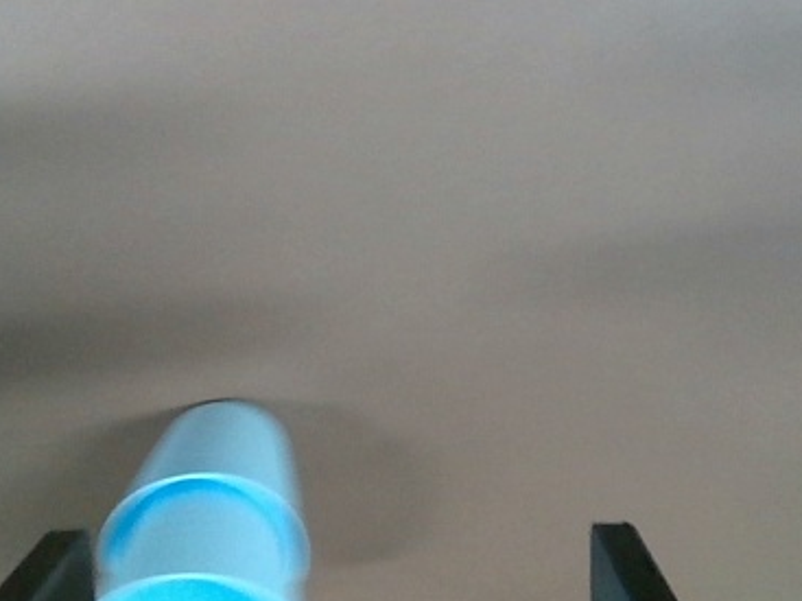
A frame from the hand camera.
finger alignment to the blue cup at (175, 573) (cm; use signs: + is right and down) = (-6.3, 6.6)
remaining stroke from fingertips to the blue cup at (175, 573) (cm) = 10.7
